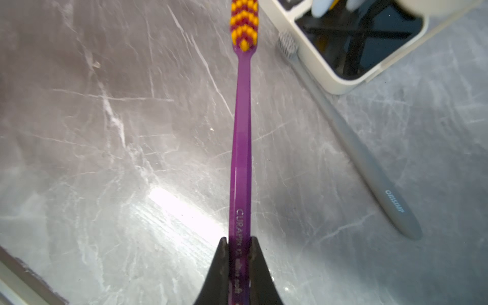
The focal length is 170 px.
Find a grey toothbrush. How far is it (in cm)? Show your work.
Pixel: (394, 204)
Edges: (279, 33), (417, 239)
Size in pixels = √((417 − 279)² + (239 − 33)²) = 248 px
True size ≈ 18.6 cm
Distance = focal length × true size ÷ size in pixels = 170 × 18.6 ÷ 248 = 12.8 cm
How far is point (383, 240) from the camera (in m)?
0.136
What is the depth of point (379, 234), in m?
0.136
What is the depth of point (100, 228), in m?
0.162
